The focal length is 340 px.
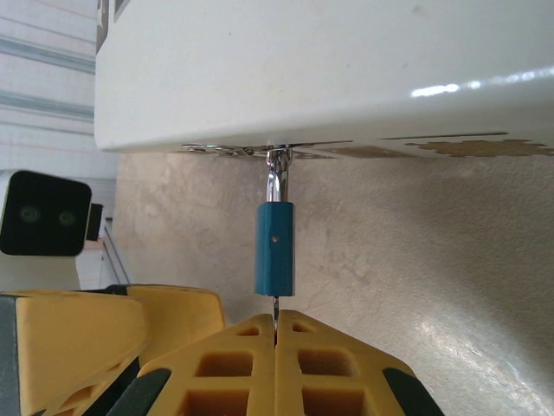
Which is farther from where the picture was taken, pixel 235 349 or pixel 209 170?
pixel 209 170

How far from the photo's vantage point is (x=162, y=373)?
0.063 m

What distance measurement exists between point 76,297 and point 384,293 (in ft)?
0.356

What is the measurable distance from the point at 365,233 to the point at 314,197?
0.112 ft

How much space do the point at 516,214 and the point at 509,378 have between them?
0.046 m

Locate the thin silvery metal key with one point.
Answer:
[274, 305]

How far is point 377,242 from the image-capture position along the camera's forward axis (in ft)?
0.432

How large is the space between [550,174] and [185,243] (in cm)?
25.5

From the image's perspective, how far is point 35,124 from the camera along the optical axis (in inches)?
19.85

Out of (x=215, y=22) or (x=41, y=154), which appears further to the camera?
(x=41, y=154)

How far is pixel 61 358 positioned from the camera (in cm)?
10.3

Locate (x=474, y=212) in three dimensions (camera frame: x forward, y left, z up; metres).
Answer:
(0.103, -0.061, -0.002)

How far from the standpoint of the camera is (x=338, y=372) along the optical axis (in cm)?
7.4

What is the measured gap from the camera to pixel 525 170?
0.303 ft

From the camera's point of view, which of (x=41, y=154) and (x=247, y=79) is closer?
(x=247, y=79)

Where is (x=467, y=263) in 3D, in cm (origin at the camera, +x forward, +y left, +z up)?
(10.4, -5.9, -1.8)

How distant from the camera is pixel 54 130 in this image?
0.519 meters

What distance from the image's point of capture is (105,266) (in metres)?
0.602
